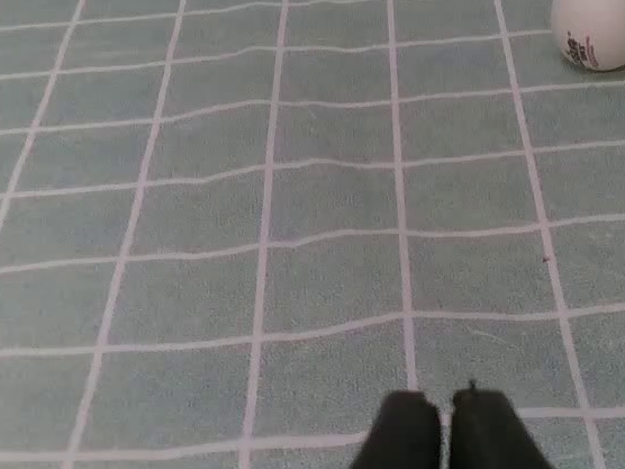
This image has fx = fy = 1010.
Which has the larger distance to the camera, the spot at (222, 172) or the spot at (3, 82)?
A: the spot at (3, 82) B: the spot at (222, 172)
A
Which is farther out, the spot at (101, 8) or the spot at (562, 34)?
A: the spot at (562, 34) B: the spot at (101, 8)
B
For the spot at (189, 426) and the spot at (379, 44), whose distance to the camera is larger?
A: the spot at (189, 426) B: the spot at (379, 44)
B
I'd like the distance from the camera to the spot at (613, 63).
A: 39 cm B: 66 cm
A
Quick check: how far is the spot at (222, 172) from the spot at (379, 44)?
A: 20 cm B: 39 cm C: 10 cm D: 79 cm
C
